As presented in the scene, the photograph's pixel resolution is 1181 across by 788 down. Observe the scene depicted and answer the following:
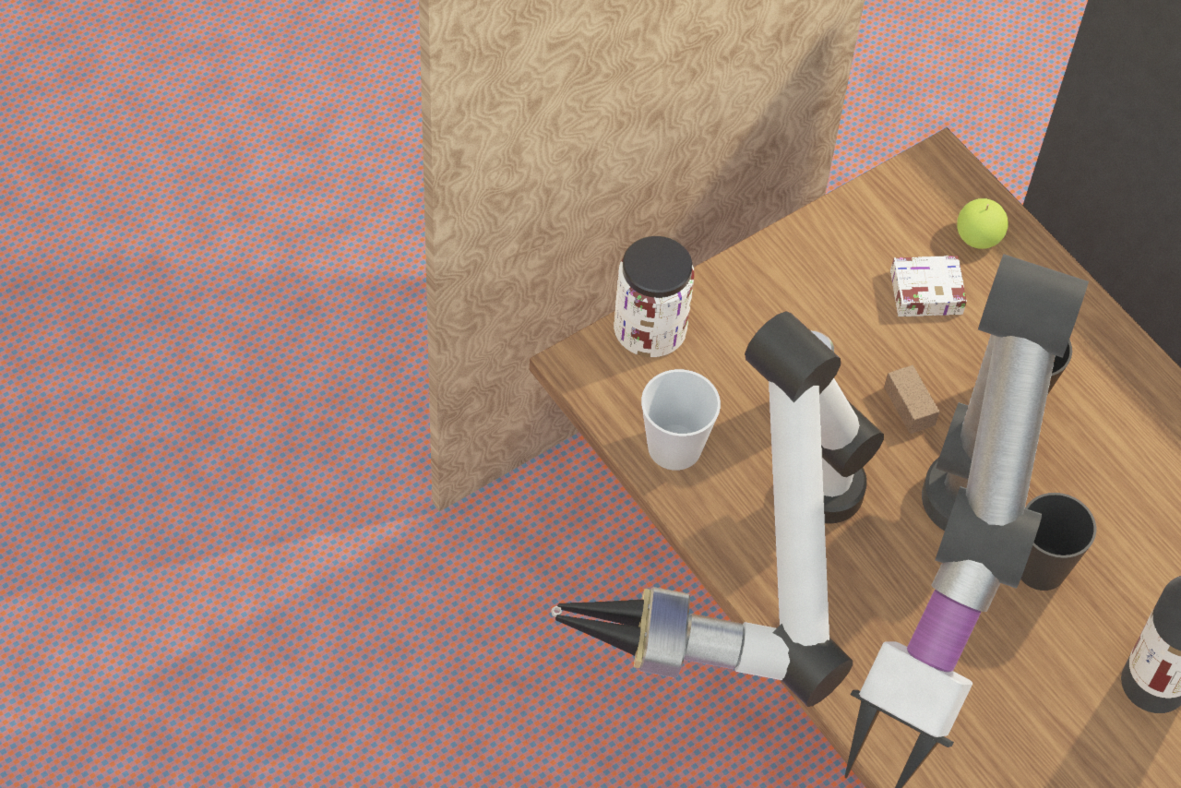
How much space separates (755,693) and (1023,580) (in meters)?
0.716

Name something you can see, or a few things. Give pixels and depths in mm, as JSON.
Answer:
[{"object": "box", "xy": [912, 399], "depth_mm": 2863}, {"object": "cup", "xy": [1057, 540], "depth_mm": 2776}]

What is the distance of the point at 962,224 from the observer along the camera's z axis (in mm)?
2999

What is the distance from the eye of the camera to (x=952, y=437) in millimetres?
2694

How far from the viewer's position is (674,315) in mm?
2849

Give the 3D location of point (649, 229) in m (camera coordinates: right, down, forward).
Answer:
(0.080, -0.226, 3.287)

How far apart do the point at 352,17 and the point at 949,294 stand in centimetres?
147.6

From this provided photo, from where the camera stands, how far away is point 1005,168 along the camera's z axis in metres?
3.935

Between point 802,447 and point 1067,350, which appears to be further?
point 1067,350

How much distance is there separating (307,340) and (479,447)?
15.49 inches

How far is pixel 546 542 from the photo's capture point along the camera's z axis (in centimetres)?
351.9

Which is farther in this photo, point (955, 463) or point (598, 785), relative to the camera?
point (598, 785)

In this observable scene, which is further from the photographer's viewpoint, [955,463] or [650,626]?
[955,463]

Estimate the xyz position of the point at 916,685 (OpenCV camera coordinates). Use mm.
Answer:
(333, 297, 2447)

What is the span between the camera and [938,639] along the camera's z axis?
2.441m

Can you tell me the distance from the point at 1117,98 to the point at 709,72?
1.832 feet

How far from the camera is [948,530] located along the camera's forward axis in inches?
95.38

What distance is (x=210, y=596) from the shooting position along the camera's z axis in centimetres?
344.7
